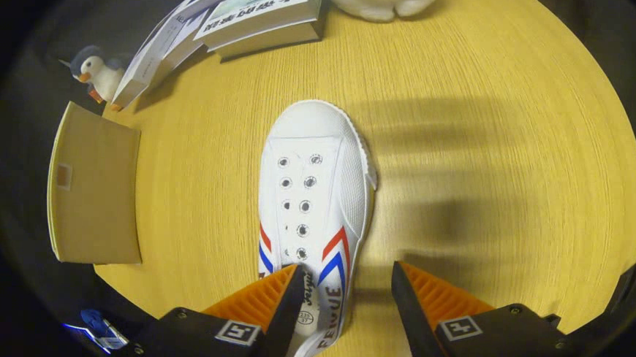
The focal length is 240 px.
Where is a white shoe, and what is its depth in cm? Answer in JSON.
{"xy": [318, 183], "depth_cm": 16.4}
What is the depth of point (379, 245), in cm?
19.2
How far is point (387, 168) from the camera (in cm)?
20.6
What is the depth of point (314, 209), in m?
0.160
